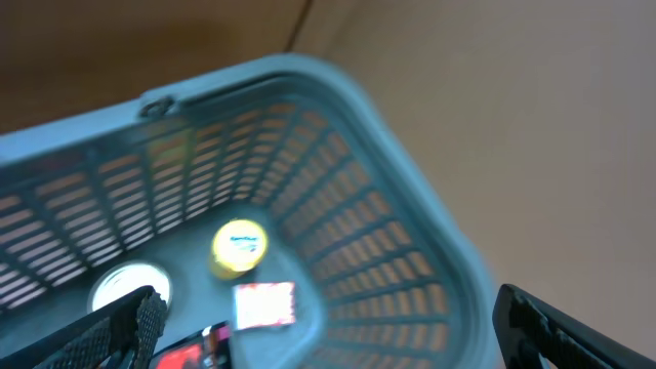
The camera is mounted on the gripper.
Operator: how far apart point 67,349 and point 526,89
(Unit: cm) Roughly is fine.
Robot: 53
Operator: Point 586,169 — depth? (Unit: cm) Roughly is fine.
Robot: 44
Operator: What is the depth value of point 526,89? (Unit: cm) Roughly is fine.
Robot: 45
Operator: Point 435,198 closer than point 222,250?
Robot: Yep
